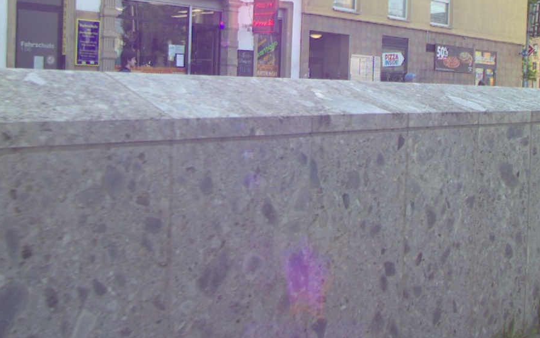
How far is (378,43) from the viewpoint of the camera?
20733mm

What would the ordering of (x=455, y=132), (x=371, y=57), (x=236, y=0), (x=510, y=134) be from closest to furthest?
(x=455, y=132) < (x=510, y=134) < (x=236, y=0) < (x=371, y=57)

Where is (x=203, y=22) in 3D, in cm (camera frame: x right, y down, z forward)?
(-178, -380, 1585)

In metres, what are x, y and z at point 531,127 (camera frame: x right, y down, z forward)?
(1.42, -0.22, 3.37)

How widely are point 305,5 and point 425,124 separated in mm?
15911

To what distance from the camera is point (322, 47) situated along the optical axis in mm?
21075

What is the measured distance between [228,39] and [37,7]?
17.4 feet

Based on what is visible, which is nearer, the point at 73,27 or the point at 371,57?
the point at 73,27

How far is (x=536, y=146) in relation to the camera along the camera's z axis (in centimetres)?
344

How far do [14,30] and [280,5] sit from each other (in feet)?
26.4

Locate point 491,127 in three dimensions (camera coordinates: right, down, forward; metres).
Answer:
(1.10, -0.21, 3.07)

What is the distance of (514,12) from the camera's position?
2735 centimetres

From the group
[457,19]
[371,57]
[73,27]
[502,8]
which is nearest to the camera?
[73,27]

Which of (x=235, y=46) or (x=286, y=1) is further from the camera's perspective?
(x=286, y=1)

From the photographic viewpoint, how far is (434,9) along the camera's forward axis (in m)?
23.1

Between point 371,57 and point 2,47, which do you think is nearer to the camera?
point 2,47

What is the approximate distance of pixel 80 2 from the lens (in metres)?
13.1

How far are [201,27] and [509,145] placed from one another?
1734 centimetres

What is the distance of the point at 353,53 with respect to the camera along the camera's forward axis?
19862mm

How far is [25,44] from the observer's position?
492 inches

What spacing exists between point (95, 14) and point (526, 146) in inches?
466

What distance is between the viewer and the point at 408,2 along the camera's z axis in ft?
71.4

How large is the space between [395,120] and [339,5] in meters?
17.4
